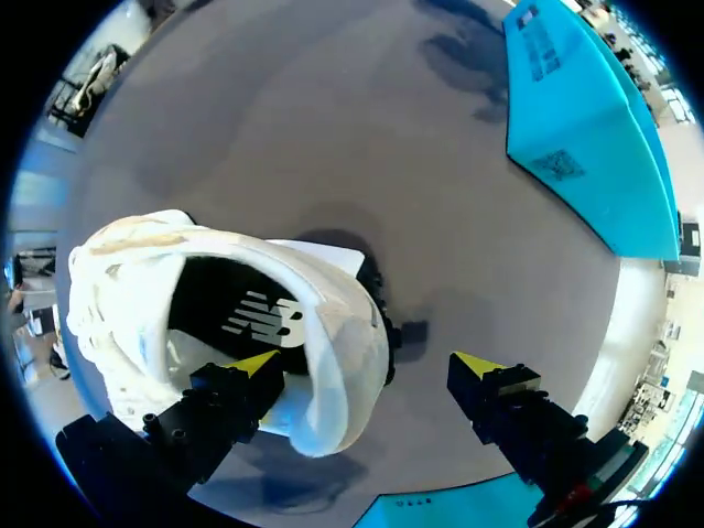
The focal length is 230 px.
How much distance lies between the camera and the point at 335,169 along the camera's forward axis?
0.530ft

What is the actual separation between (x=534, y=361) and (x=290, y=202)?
290 mm

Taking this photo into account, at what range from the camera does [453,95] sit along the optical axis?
163 mm

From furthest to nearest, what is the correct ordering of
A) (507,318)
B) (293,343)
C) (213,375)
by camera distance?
(507,318) → (293,343) → (213,375)

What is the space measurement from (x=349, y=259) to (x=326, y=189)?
5.7cm

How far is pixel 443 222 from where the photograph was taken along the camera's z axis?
0.550 ft

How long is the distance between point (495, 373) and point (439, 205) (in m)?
0.132

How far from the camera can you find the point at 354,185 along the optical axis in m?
0.163

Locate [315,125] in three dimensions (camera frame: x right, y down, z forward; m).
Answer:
(-0.030, -0.110, 0.159)

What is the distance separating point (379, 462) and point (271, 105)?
354 millimetres

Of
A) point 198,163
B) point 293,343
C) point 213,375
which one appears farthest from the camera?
point 198,163

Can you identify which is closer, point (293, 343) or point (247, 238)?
point (247, 238)

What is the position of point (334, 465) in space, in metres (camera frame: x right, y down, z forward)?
(-0.023, 0.207, 0.172)

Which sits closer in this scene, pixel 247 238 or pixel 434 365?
pixel 247 238

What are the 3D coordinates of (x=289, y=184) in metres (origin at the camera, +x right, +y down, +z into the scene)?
(-0.047, -0.058, 0.160)

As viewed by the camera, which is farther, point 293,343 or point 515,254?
point 515,254

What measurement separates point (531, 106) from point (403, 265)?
198 mm

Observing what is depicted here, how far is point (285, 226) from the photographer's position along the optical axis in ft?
0.529

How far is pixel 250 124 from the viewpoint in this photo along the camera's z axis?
15.5cm

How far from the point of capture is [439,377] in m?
0.173

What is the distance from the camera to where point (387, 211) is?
0.165 meters

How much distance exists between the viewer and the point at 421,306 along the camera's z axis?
0.556 ft

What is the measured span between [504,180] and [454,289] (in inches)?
4.47
